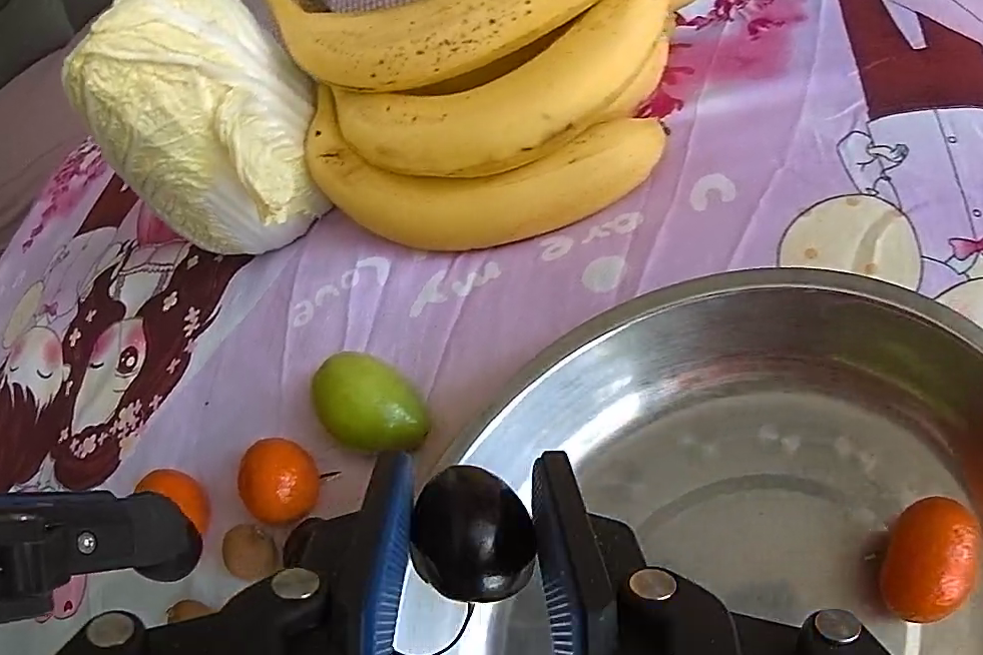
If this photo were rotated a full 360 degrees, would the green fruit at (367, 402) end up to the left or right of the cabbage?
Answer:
right
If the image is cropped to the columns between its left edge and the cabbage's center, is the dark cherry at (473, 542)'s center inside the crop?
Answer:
no
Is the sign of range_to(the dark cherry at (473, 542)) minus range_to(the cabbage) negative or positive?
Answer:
negative
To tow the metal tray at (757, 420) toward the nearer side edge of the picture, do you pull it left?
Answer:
no
